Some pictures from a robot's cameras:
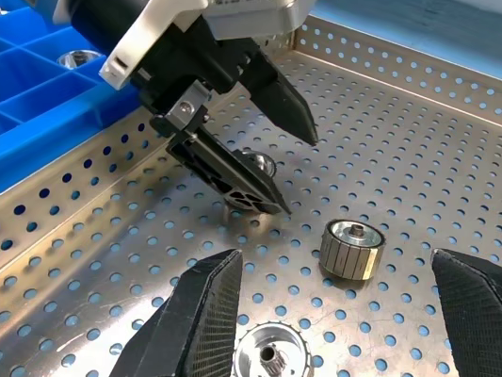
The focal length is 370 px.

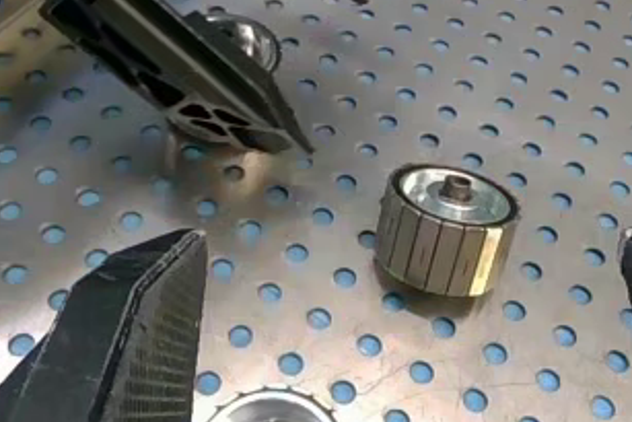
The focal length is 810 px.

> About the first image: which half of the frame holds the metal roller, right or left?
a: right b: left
a
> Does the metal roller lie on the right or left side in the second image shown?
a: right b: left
a
